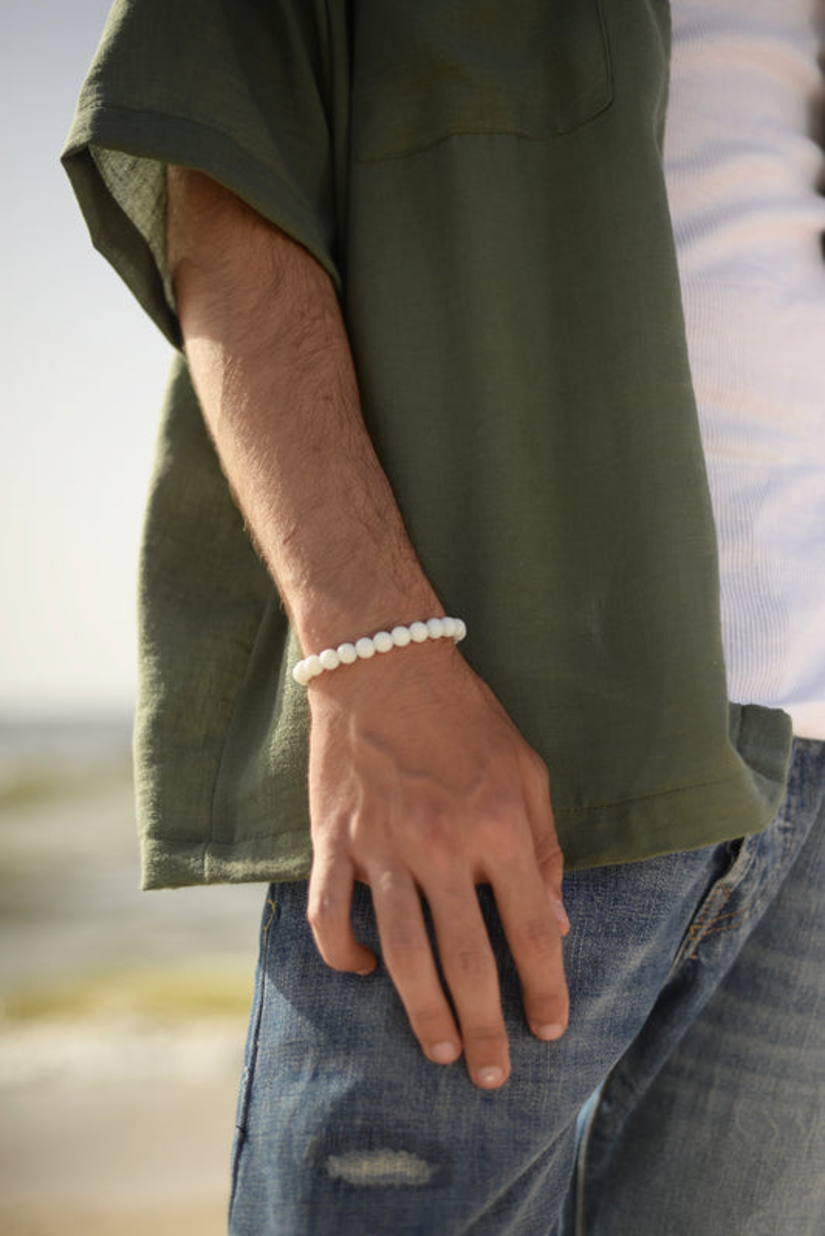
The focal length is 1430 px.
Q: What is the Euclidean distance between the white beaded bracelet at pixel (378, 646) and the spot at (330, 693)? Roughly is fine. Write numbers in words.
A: three centimetres
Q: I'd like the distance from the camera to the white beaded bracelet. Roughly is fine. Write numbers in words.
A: fifty-seven centimetres
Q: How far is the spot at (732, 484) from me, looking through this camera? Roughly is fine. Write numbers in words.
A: sixty-seven centimetres
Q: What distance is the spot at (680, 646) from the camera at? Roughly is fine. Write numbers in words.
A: sixty centimetres
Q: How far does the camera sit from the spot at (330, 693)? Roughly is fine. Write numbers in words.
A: fifty-seven centimetres
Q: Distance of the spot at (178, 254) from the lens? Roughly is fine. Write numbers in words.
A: sixty-five centimetres
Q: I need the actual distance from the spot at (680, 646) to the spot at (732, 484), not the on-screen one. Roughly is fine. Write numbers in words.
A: eleven centimetres
